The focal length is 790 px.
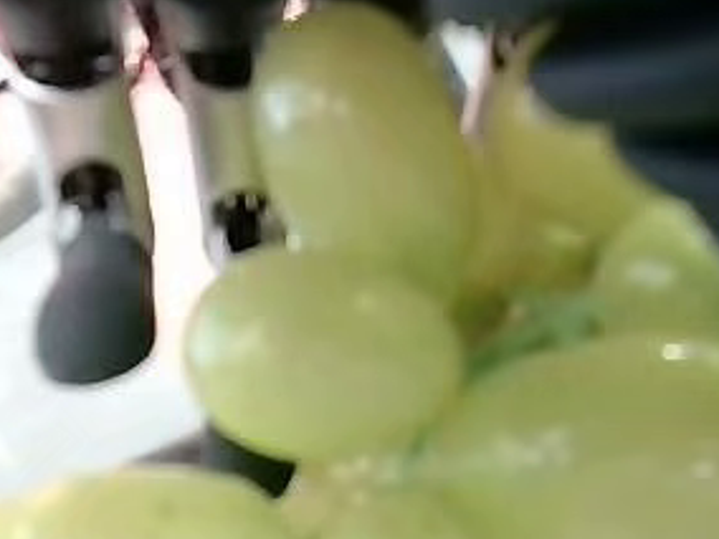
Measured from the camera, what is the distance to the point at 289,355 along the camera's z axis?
0.079 m

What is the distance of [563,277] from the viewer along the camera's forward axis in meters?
0.102

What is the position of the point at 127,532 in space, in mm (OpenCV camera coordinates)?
(-23, 26, 73)

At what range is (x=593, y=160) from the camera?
0.293ft

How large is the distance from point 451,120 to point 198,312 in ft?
0.110

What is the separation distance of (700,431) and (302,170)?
0.047m

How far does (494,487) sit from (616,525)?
0.040 ft

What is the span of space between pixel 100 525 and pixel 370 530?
28mm

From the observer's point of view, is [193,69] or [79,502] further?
[193,69]

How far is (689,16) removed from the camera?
0.184 feet

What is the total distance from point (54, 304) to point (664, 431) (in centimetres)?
7.4

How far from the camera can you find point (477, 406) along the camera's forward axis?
8.4cm

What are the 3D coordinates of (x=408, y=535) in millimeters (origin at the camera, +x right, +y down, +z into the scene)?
(5, 27, 79)

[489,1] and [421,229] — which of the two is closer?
[489,1]

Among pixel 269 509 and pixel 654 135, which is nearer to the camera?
pixel 654 135

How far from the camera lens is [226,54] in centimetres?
9.6

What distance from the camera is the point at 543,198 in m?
0.095

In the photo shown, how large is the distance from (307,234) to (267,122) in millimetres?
13

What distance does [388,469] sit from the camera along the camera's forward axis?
0.289 ft

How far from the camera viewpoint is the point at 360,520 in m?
0.082

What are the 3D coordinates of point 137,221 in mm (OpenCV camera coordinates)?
(-29, -6, 102)
